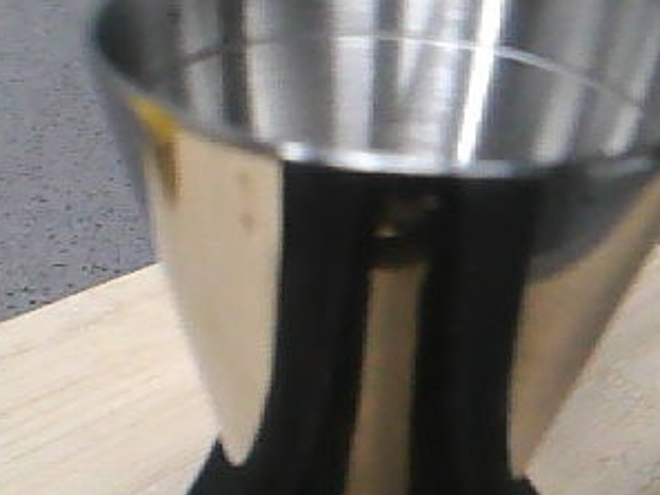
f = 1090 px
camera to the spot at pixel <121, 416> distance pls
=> 267mm
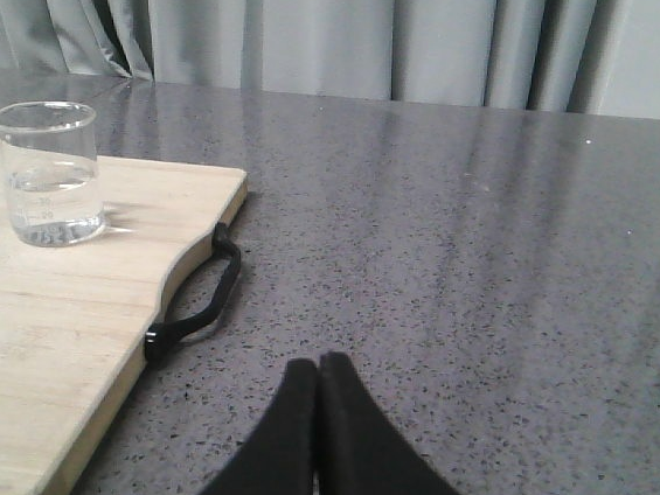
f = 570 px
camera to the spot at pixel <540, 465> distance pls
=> 207mm
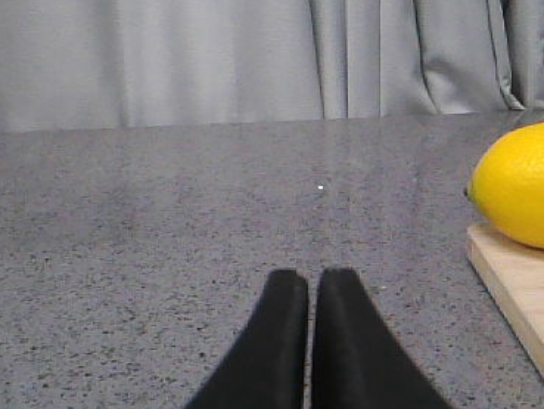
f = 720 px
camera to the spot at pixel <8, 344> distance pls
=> 363mm
